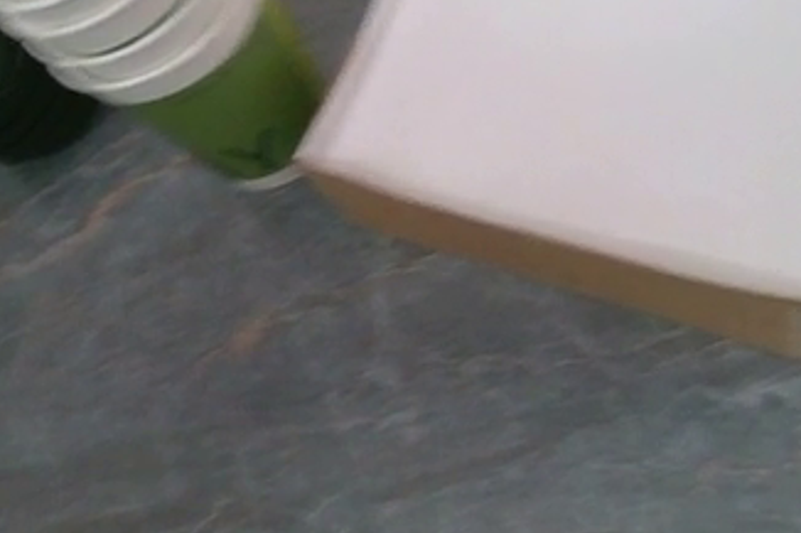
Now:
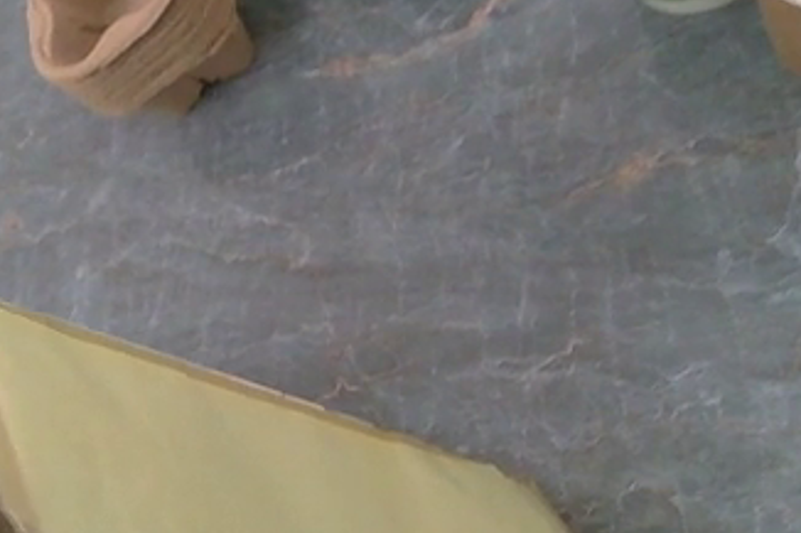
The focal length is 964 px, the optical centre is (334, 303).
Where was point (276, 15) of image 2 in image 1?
out of view
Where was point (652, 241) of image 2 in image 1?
[271, 395]
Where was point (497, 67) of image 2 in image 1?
[118, 260]
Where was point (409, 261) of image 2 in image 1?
[60, 457]
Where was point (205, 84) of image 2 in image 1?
out of view
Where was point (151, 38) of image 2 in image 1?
out of view
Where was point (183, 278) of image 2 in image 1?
out of view
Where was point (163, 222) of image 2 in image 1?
out of view
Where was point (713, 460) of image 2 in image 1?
out of view
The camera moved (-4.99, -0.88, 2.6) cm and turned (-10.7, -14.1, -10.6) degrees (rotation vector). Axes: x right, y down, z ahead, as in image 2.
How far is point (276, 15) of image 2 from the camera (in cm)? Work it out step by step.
Same point in image 1: out of view, so can't triangulate
Depth by eye ≈ 51.6 cm
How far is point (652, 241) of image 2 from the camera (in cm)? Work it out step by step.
Same point in image 1: (271, 395)
Lens distortion: small
Corrected for the turn = (271, 395) rotated by (10.7, 14.1, 10.6) degrees = (510, 224)
Shift in x = 510 - 652 = -142 px
Pixels from centre = 510 - 334 = 176 px
Depth = (focal length * move right - pixels from centre * move ahead) / shift = (964 * (-4.99) - 176 * 2.6) / (-142) = (-4810.36 - 457.6) / (-142) = -5267.96 / (-142) = 37.1 cm
